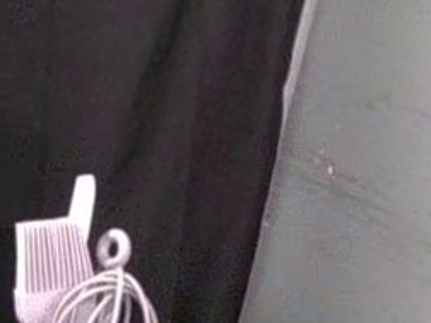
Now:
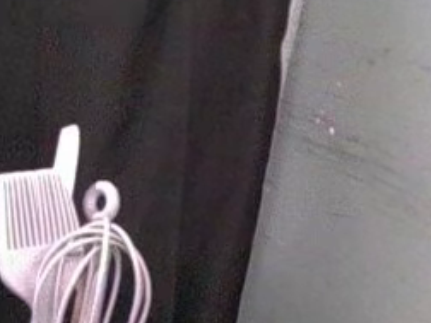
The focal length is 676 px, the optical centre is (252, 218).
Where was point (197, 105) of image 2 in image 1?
[200, 141]
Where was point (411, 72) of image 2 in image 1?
[408, 118]
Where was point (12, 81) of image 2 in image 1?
[22, 114]
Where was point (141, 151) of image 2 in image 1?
[144, 184]
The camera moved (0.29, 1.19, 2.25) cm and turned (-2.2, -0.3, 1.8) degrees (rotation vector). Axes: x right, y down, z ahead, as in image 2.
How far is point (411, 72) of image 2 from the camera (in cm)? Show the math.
In image 1: (408, 118)
Lens distortion: small
With the camera's turn undone = (408, 118) rotated by (2.2, 0.3, -1.8) degrees = (409, 86)
Disparity in y = 86 - 72 = 14 px
Pixels from centre = 86 - 218 = -132 px
Depth = (focal length · move down - pixels from centre · move ahead) / disparity = (676 · 1.19 - (-132) · 2.25) / 14 = (804.44 - (-297)) / 14 = 1101.44 / 14 = 78.7 cm
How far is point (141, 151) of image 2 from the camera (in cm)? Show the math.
In image 1: (144, 184)
Lens distortion: small
With the camera's turn undone = (144, 184) rotated by (2.2, 0.3, -1.8) degrees = (146, 161)
Disparity in y = 161 - 151 = 10 px
Pixels from centre = 161 - 218 = -57 px
Depth = (focal length · move down - pixels from centre · move ahead) / disparity = (676 · 1.19 - (-57) · 2.25) / 10 = (804.44 - (-128.25)) / 10 = 932.69 / 10 = 93.3 cm
